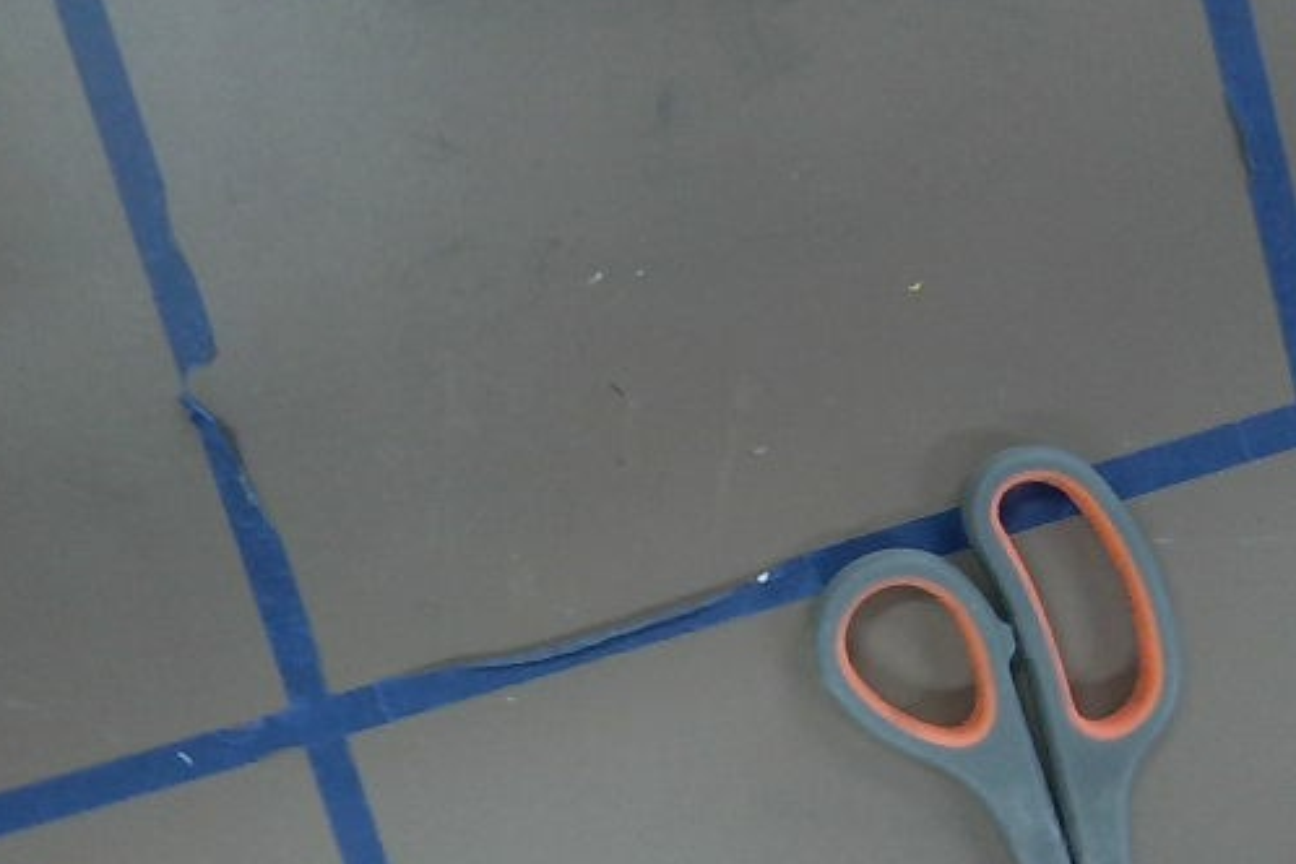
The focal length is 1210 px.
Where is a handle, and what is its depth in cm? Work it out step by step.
Position in the image: (1099, 756)
Edges: (1029, 683), (1177, 634)
Size in pixels = √((1177 - 1029)² + (683 - 634)²) = 156 px
Real size ≈ 3.5 cm
Depth = focal length × real size / size in pixels = 1210 × 3.5 / 156 = 27.1 cm
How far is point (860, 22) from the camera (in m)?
0.261
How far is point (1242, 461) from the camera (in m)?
0.274
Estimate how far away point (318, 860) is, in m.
0.280
